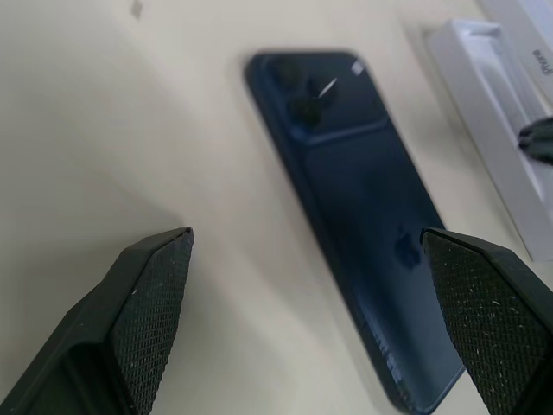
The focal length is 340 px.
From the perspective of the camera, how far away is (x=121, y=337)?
0.191 ft

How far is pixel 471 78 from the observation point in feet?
0.82

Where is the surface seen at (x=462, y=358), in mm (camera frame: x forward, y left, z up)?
(82, -45, -37)

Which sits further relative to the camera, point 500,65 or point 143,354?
point 500,65

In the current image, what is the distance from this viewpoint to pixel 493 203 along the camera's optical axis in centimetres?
24.6

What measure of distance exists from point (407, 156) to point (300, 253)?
93 mm

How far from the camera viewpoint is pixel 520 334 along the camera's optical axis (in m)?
0.06

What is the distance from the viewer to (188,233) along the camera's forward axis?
3.75 inches

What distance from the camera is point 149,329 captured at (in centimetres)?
6.9

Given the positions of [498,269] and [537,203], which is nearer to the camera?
[498,269]

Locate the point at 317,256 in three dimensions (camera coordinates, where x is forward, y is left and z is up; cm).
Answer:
(13.8, -1.6, -1.9)

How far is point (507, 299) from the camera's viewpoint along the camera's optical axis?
0.213 ft

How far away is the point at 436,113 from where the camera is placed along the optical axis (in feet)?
0.80

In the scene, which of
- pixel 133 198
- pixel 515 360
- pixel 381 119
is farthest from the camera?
pixel 381 119

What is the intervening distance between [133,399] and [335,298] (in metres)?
0.09

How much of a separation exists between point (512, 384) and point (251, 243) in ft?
0.27

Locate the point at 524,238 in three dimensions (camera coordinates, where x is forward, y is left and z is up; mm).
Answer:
(248, -182, -22)

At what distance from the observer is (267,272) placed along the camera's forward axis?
0.403 ft

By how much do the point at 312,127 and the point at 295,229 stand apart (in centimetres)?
4.5

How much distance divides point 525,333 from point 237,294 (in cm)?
7.9

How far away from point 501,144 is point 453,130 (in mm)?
36

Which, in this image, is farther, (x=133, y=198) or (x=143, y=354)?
(x=133, y=198)

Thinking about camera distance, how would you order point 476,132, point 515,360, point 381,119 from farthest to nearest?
point 476,132, point 381,119, point 515,360
